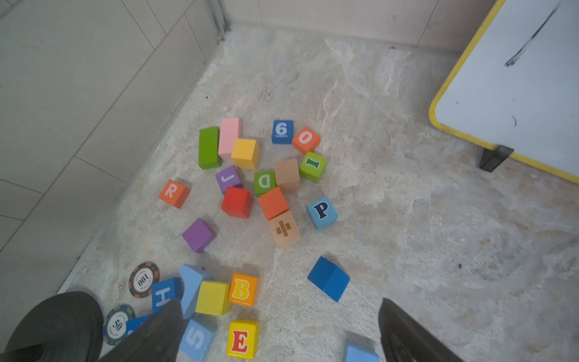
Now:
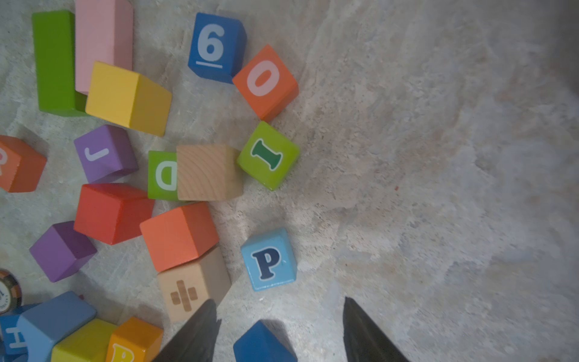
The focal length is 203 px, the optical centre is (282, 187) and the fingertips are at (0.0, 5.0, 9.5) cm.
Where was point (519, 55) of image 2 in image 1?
[403, 118]
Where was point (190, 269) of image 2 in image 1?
[286, 214]
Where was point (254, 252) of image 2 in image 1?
[314, 205]
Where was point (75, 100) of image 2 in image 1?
[217, 158]
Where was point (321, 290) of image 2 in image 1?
[352, 230]
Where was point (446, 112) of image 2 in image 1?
[384, 140]
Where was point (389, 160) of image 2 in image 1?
[367, 162]
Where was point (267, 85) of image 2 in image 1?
[307, 139]
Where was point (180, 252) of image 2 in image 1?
[280, 206]
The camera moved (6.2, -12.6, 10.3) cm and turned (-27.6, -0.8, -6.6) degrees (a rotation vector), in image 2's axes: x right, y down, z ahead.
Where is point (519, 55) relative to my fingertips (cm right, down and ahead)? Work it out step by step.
Same point in image 1: (403, 118)
Lens distortion: small, but non-square pixels can throw off triangulation
Estimated depth: about 11.1 cm
Right of the camera: about 12.9 cm
Down from the camera: about -6.8 cm
From the fingertips = (right, down, depth) - fingertips = (12.9, -6.8, 11.1) - (0.0, 5.0, 9.5) = (12.9, -11.8, 1.6) cm
If I closed now, would that point be between the fingertips? no
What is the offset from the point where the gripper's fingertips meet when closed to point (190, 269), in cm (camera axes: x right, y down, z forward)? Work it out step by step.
Same point in image 1: (286, 214)
Lens distortion: small
Without the rotation = (286, 214) rotated by (27.6, 0.8, 6.6) degrees = (292, 114)
Disparity in y = 114 - 269 = -155 px
Pixels from centre = 114 - 187 = -73 px
Depth = (focal length * move down - pixels from centre * move ahead) / disparity = (203 * (-12.6) - (-73) * 10.3) / (-155) = (-2557.8 - (-751.9)) / (-155) = -1805.9 / (-155) = 11.7 cm
Right of the camera: about -5.3 cm
Down from the camera: about 4.4 cm
From the fingertips = (right, down, depth) - fingertips = (-5.3, 4.4, 11.7) - (0.0, 5.0, 9.5) = (-5.3, -0.6, 2.2) cm
If I closed now, would that point be between the fingertips? no
